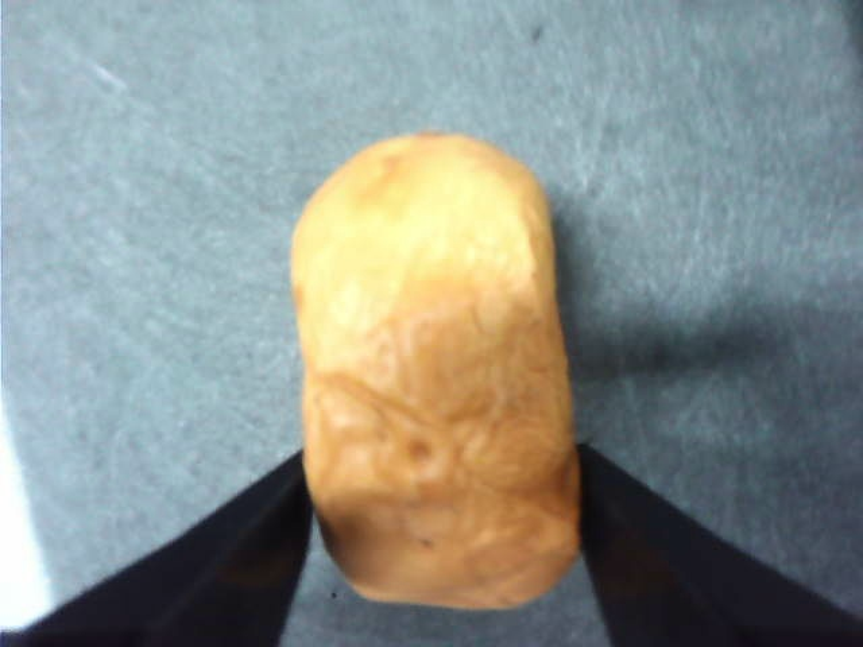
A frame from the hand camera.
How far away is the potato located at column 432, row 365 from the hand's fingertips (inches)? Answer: 1.5 inches.
